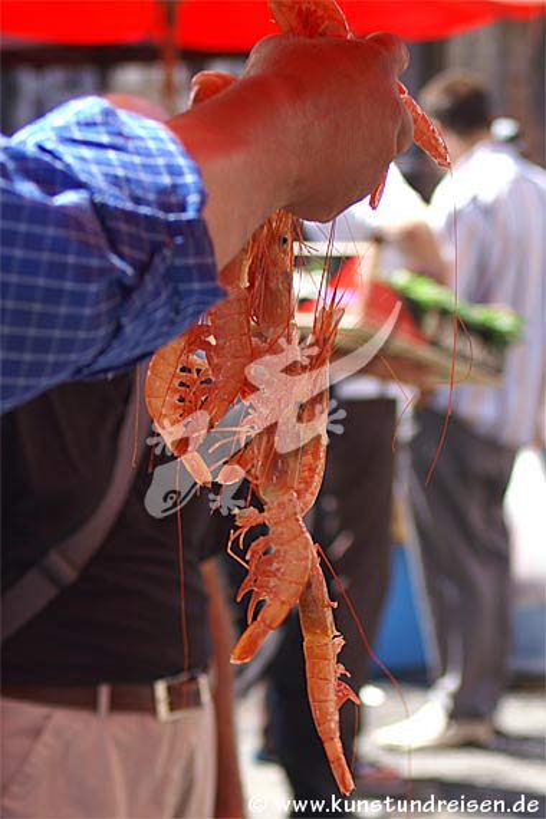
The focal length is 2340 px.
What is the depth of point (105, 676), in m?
1.948
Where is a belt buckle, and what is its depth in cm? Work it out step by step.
Position in the image: (165, 700)
Edges: (155, 707), (207, 677)
Span in pixels = √((207 − 155)² + (707 − 677)²) = 60 px
Physical span ≈ 5.0 cm
Depth = focal length × physical span / span in pixels = 2340 × 5.0 / 60 = 195.0 cm
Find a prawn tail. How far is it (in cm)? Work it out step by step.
Position in the image: (325, 673)
Edges: (313, 558), (345, 793)
Span in pixels = √((345 − 313)² + (793 − 558)²) = 237 px
Physical span ≈ 12.6 cm
Depth = focal length × physical span / span in pixels = 2340 × 12.6 / 237 = 124.4 cm
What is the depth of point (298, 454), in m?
1.252
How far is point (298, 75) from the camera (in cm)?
115.9
